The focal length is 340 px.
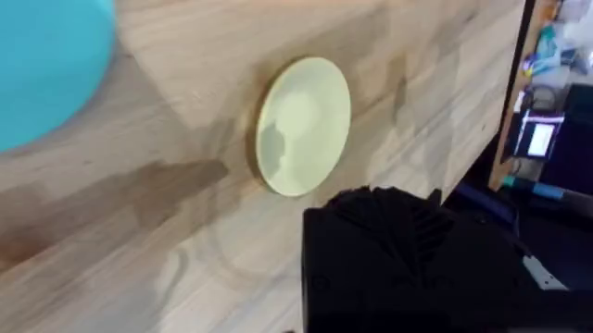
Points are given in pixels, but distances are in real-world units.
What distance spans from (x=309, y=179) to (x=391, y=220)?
5.50 inches

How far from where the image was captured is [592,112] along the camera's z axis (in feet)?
5.864

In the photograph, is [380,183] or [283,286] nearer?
[283,286]

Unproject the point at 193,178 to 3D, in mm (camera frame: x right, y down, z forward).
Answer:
(-64, 6, 216)

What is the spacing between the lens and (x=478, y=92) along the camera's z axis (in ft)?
2.105

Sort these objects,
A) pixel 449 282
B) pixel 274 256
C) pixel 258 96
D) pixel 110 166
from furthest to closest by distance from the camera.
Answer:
1. pixel 274 256
2. pixel 258 96
3. pixel 110 166
4. pixel 449 282

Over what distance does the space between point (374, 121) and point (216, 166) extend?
8.21 inches

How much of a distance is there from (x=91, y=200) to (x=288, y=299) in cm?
22.9

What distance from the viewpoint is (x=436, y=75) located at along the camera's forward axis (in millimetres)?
465

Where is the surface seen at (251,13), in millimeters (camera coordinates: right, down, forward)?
(-27, -99, 214)

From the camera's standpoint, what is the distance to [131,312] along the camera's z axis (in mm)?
209

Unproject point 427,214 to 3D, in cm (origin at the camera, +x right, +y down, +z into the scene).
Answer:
(6.6, 2.2, 16.7)

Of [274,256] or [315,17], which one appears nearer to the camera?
[315,17]

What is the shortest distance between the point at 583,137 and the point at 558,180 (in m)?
0.269

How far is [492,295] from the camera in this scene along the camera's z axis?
0.354 feet

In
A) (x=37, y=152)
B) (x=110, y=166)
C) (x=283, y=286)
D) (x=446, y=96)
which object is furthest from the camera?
(x=446, y=96)

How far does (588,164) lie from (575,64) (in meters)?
0.547

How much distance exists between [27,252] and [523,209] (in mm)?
2424

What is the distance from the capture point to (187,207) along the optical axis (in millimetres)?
219

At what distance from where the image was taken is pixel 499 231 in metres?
0.155

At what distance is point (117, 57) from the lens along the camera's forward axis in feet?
0.536

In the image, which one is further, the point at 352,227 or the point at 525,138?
the point at 525,138

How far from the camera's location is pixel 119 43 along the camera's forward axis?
0.162 meters
